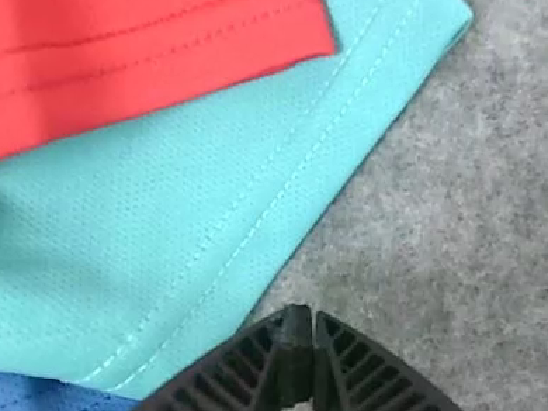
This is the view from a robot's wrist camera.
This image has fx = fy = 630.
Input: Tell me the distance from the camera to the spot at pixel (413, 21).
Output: 13.7 centimetres
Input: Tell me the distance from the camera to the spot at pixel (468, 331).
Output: 13.0 centimetres
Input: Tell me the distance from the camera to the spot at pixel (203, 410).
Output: 10.0 centimetres
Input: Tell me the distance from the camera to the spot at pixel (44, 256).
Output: 14.0 centimetres
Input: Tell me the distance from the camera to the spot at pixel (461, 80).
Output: 13.7 centimetres
